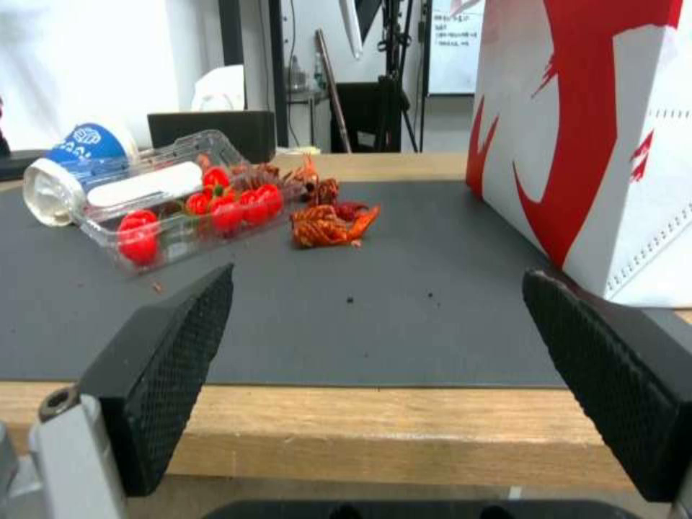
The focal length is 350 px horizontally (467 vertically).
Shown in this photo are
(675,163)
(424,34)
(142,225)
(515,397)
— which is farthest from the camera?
(424,34)

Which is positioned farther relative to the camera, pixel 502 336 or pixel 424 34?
pixel 424 34

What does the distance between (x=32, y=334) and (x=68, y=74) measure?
74.8cm

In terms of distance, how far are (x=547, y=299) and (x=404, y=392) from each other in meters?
0.09

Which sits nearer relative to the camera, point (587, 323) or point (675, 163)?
point (587, 323)

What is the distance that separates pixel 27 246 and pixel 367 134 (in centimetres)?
246.6

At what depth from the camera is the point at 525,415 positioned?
170 millimetres

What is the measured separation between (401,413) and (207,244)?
24.4cm

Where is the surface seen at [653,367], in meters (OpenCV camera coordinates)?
(0.067, 0.018, 0.074)

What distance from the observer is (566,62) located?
26.6cm

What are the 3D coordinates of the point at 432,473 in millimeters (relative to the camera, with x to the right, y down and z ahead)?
(40, 76, 162)

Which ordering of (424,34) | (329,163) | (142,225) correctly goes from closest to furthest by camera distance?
(142,225) < (329,163) < (424,34)

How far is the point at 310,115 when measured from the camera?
71.92 inches

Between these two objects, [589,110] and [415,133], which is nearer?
[589,110]

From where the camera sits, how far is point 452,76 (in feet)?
7.83

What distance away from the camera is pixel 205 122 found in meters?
0.67

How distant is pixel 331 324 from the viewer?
0.770 feet

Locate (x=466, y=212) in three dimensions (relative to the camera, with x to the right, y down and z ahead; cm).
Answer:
(14.4, -4.3, 41.5)

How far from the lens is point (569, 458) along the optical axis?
158 mm

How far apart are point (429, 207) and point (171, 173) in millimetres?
332

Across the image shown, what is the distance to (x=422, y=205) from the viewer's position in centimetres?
43.8

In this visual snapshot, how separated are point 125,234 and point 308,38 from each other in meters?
2.55

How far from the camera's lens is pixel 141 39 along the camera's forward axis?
68.2cm
